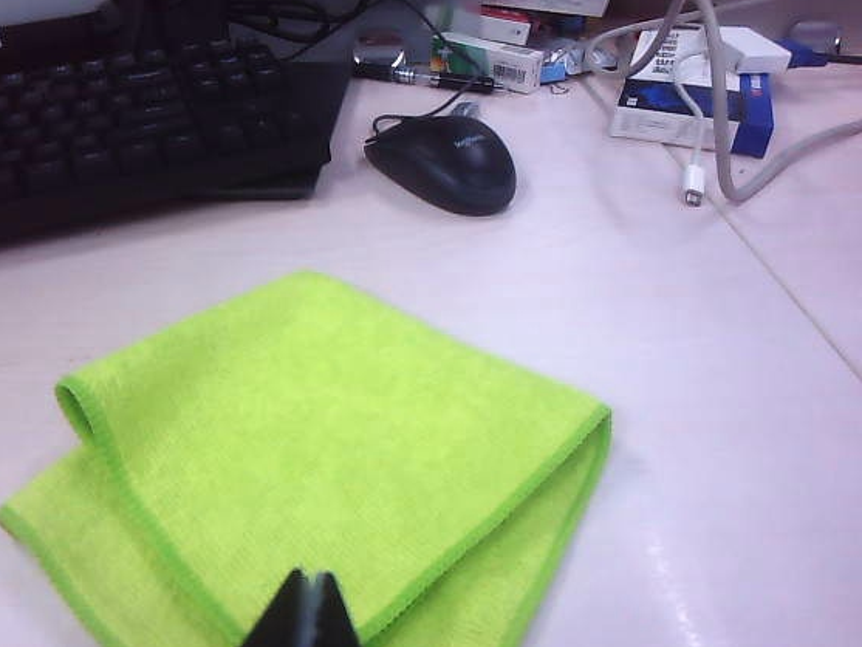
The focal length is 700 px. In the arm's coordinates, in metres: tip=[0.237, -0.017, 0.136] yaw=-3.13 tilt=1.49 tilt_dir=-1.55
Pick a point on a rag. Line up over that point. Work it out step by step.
Rag: pixel (322, 458)
Where the gripper would land: below the picture
Error right in the picture ~ -0.018 m
Error up in the picture ~ 0.115 m
Picture right, in the arm's axes = (cos(yaw), sin(yaw)) = (cos(-3.13), sin(-3.13)) = (-1.000, -0.012)
Picture up, in the arm's axes = (-sin(yaw), cos(yaw)) = (0.012, -1.000)
Move = error right * picture right + error up * picture up = -0.018 * (-1.000, -0.012) + 0.115 * (0.012, -1.000) = (0.019, -0.115) m
Goal = tip + move = (0.237, -0.017) + (0.019, -0.115) = (0.256, -0.132) m
Length of the move = sqrt(0.019**2 + (-0.115)**2) = 0.117 m
Lined up before the move (within 0.02 m)? 0.117 >= 0.02, so no
